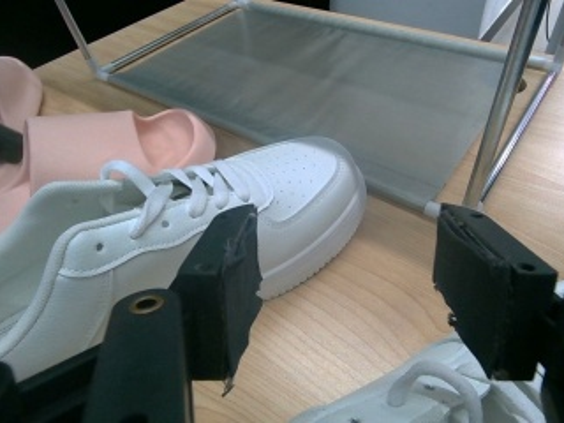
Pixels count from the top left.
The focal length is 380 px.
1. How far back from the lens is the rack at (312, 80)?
It's roughly 431 mm from the lens.
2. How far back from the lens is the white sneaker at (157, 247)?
It's roughly 188 mm from the lens.
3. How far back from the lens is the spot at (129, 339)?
It's roughly 62 mm from the lens.
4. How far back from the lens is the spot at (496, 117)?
It's roughly 195 mm from the lens.
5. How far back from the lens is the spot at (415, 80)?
It's roughly 402 mm from the lens.
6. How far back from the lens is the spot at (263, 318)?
It's roughly 246 mm from the lens.
